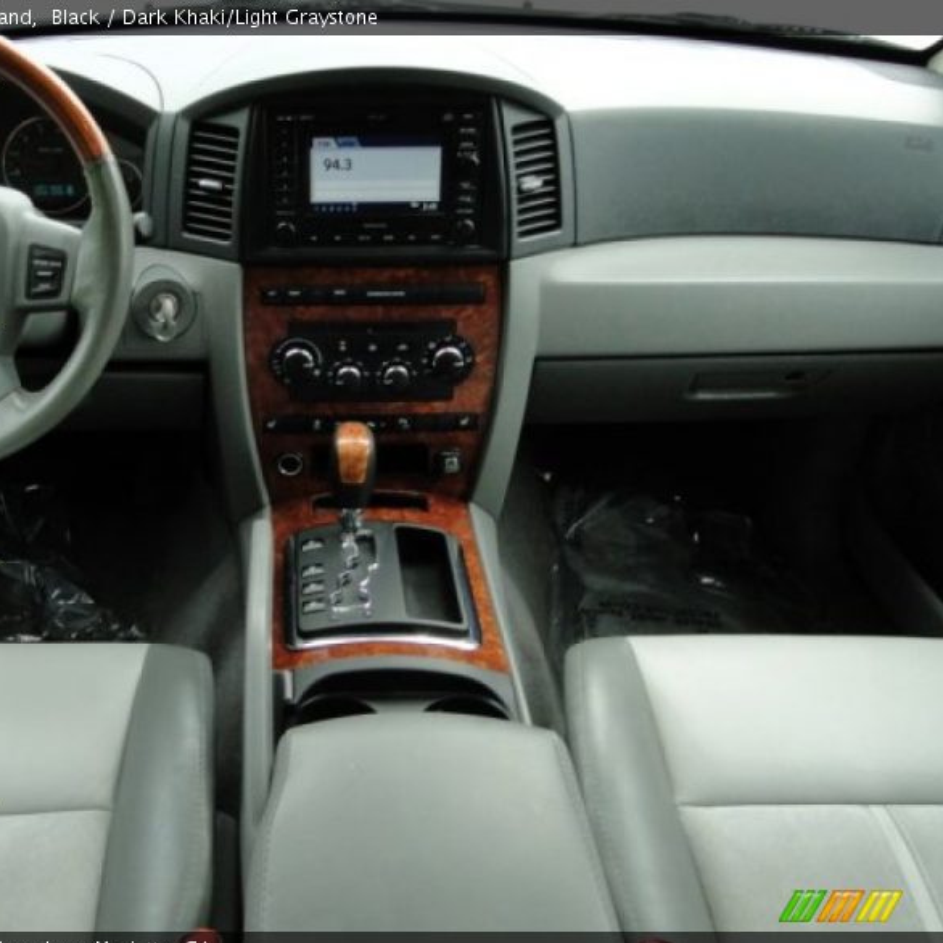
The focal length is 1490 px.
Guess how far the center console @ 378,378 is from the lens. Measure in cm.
153 cm
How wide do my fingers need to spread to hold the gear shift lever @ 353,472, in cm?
4 cm
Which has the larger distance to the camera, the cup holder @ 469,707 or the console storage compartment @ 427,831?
The cup holder
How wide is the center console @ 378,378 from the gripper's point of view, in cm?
24 cm
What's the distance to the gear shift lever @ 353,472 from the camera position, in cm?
144 cm
